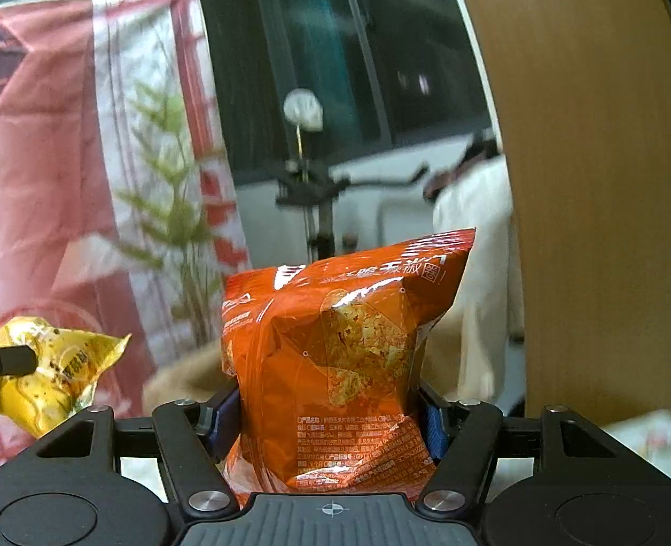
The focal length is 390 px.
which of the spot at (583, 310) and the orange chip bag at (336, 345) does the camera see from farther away spot at (583, 310)
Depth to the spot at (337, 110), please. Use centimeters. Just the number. 178.7
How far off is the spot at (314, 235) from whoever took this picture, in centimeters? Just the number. 151.4
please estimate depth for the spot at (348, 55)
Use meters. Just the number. 1.675
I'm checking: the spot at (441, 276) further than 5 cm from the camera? yes
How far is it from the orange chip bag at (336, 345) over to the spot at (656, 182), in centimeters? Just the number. 54.3
